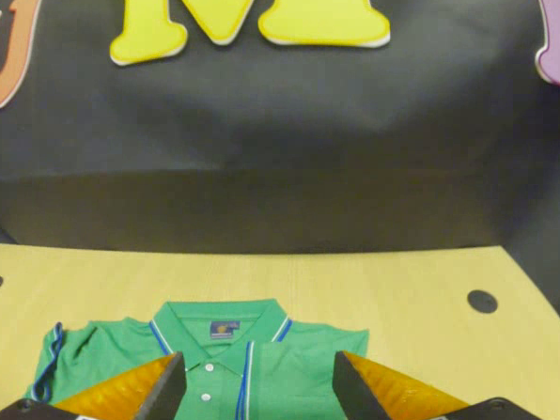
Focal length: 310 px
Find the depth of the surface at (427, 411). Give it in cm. 7.5 cm or so.
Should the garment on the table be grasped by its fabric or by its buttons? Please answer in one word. Fabric
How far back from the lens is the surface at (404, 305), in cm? I'd estimate 36.8 cm.
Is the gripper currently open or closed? It is open.
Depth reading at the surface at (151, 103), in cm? 32.7 cm or so.
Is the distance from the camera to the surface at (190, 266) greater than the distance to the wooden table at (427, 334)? yes
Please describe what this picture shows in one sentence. A green collared shirt with blue and white trim lies on a light wooden table in front of a black backdrop bearing partly visible colourful letters, with two orange and black gripper fingers at the bottom of the view.
